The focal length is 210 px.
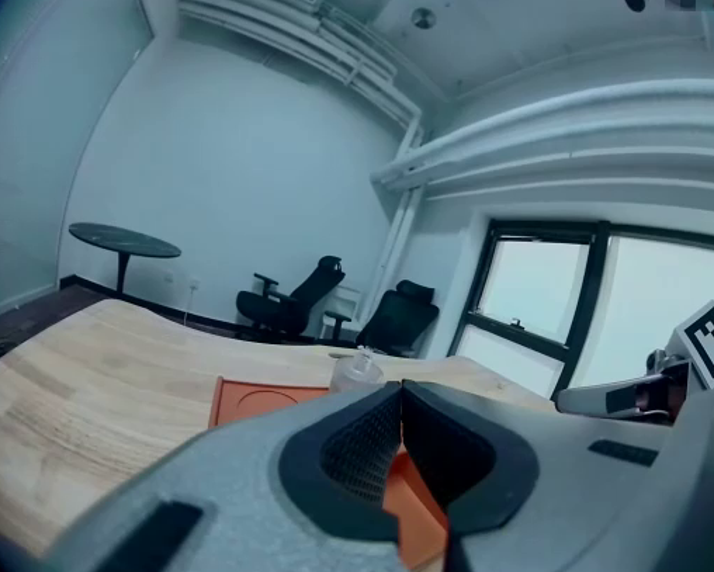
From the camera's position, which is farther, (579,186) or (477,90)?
(477,90)

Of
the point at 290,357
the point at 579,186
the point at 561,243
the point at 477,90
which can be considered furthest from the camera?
the point at 477,90

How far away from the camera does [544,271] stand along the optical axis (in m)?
1.174

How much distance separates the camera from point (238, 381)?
0.266m

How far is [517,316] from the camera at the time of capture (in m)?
1.305

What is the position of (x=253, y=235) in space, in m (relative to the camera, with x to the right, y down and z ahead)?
(-0.956, -0.453, 1.875)

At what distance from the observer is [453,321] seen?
5.330 feet

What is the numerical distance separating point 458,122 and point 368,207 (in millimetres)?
1380

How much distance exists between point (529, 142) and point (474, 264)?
1026 mm

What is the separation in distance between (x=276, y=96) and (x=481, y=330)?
2.893 meters

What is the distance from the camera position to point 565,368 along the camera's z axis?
2.832 ft

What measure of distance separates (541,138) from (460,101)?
1.613m

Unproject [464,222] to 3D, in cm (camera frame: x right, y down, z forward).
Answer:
(88.6, -53.1, 157.9)

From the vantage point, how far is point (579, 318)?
853 millimetres

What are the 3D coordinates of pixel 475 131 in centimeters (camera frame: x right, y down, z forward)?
(68.1, -93.7, 96.7)

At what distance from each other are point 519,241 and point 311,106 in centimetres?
236.6

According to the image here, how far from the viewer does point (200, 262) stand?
173.3 centimetres

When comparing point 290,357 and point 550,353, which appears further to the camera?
point 550,353

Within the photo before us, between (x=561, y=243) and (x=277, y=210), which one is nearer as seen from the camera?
(x=561, y=243)

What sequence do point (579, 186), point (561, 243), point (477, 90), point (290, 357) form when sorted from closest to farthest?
point (290, 357) < point (579, 186) < point (561, 243) < point (477, 90)

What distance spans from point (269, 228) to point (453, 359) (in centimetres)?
184.3

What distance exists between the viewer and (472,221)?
1.519m

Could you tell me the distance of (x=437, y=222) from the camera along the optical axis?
6.135 feet
